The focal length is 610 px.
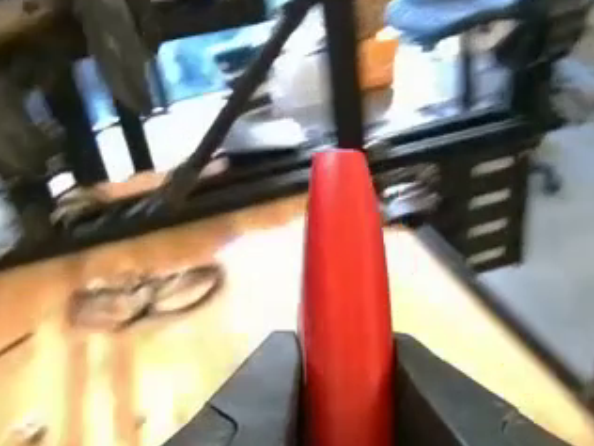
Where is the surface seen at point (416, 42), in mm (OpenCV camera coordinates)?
(374, -568, 1973)

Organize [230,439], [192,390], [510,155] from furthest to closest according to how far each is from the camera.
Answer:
[510,155] > [192,390] > [230,439]

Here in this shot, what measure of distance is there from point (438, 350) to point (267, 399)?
39.9 centimetres

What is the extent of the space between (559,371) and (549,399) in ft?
0.093

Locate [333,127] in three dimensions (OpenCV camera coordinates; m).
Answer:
(0.040, -0.106, 0.689)

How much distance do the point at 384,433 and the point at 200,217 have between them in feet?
2.052

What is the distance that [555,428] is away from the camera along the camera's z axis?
0.377 metres

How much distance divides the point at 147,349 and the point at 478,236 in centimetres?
47.3

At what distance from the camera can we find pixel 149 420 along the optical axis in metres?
0.427

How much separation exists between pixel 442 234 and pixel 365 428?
0.718 metres

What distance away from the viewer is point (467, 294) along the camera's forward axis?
0.509m

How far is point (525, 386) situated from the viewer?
41.2 cm

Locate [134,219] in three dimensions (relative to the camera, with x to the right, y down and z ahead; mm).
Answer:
(-183, -4, 676)

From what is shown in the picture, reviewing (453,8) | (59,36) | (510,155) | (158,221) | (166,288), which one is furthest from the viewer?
(453,8)

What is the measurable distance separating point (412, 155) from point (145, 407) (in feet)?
1.434

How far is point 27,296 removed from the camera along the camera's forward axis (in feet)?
1.974

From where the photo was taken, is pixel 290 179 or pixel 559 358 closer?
pixel 559 358

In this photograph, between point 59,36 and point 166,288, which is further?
point 166,288

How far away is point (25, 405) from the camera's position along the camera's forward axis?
0.459 metres

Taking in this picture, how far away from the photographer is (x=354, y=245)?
0.333 feet

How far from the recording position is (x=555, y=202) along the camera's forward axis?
1.985 metres

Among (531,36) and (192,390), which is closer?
(192,390)

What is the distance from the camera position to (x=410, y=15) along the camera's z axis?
6.673 ft
